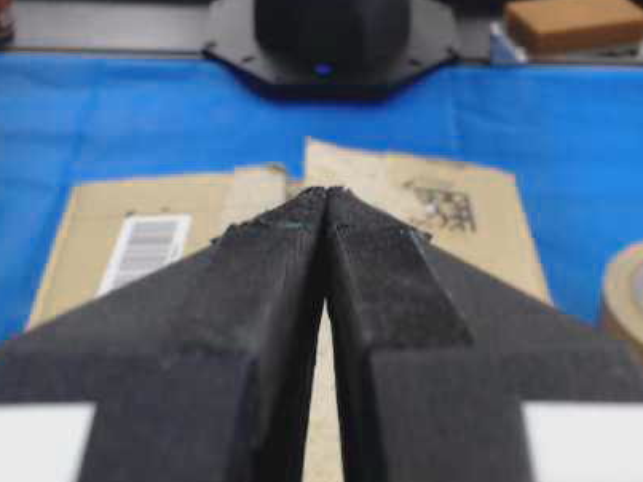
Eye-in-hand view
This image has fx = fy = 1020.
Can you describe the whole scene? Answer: Two dark gripper fingers come in from the bottom of the view and meet near the middle, over brown cardboard lying on a blue covering. A roll of tape-like material sits at the right edge, and a black stand with a small blue light is at the back. An orange-brown block rests in the top right corner.
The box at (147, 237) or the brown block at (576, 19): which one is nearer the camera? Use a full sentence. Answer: Of the box at (147, 237) and the brown block at (576, 19), nearest the camera position is the box.
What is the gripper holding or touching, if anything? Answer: Nothing that can be seen; its fingers look closed.
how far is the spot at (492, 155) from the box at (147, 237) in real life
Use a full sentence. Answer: The box at (147, 237) and the spot at (492, 155) are 13.1 in apart.
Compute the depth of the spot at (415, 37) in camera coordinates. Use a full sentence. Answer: The spot at (415, 37) is at a depth of 31.7 in.
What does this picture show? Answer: It shows a dark gripper in front of flattened-looking cardboard on a bright blue surface, with a black monitor-like base behind it.
